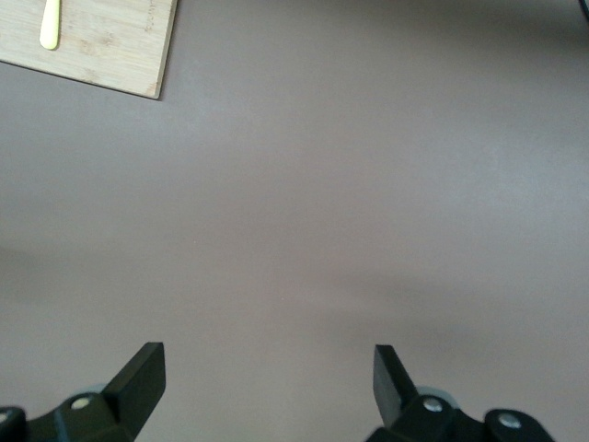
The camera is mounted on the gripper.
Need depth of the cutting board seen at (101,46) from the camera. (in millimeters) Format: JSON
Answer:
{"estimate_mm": 525}
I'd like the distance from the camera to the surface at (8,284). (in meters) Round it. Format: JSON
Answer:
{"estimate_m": 0.58}
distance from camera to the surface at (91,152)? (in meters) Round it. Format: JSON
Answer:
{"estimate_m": 0.55}
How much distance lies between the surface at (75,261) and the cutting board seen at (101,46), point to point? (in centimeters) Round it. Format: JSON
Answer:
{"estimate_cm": 34}
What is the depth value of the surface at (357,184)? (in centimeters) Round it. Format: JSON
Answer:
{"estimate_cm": 57}
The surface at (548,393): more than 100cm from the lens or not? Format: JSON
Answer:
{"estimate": false}
